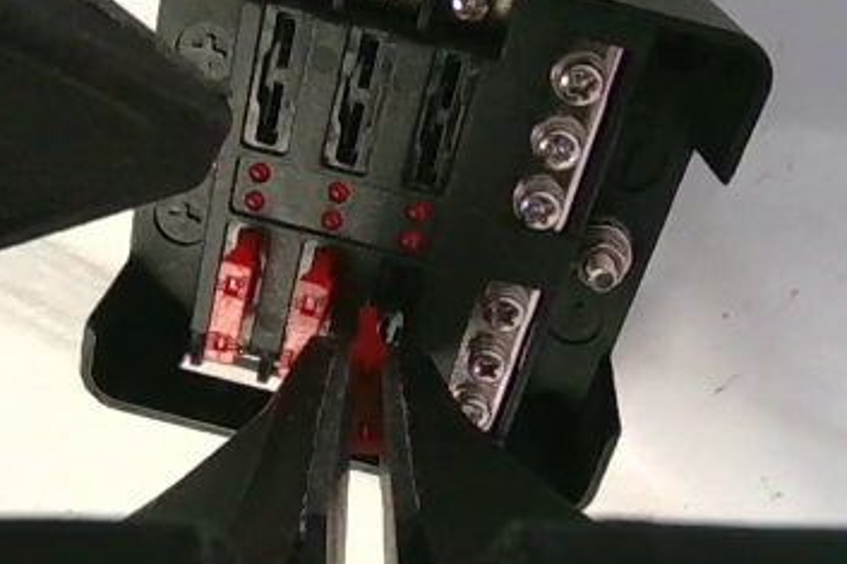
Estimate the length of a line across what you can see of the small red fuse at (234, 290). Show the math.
True span ≈ 2.3 cm
Endpoints: (218, 362), (248, 228)
Span in pixels = sqrt((248 - 218)^2 + (362 - 228)^2) = 137 px
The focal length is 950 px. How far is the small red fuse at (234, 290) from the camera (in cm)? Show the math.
Depth = focal length * true span / span in pixels = 950 * 2.3 / 137 = 15.9 cm
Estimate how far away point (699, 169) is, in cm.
16.9
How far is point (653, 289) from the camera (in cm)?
18.2
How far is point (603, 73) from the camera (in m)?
0.136
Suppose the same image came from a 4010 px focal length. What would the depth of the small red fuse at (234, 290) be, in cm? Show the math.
Depth = focal length * true span / span in pixels = 4010 * 2.3 / 137 = 67.3 cm
